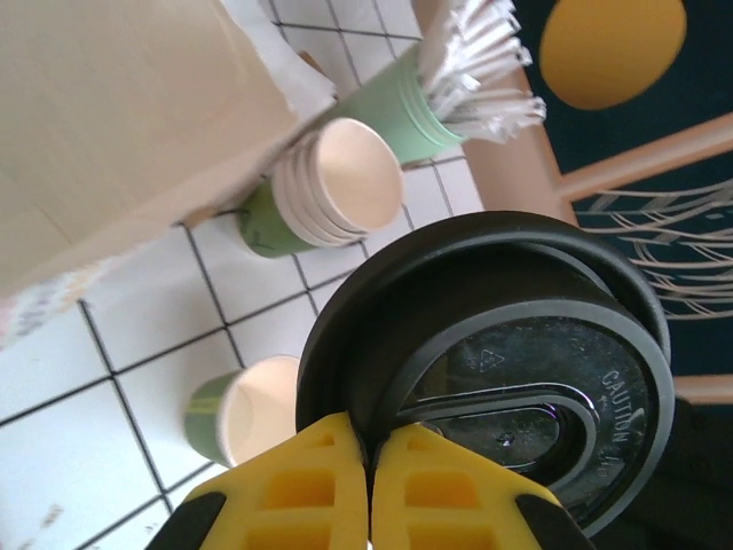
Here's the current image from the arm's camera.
Prompt: Where along the depth axis is the point at (x=537, y=471), counting from the camera, in centimeters? A rough figure will do.
Response: 11 centimeters

Prompt: Need to know if the point at (x=203, y=385) is further from the camera than the point at (x=395, y=117). Return a boolean.
Response: false

Prompt: Work out how far the point at (x=379, y=410) is from the camera's viewpoint. Measure in centimeters. A rough figure will do.
Response: 8 centimeters

Prompt: How far away from the viewer does the point at (x=347, y=227) sit, in centimeters? A rough figure will do.
Response: 33 centimeters

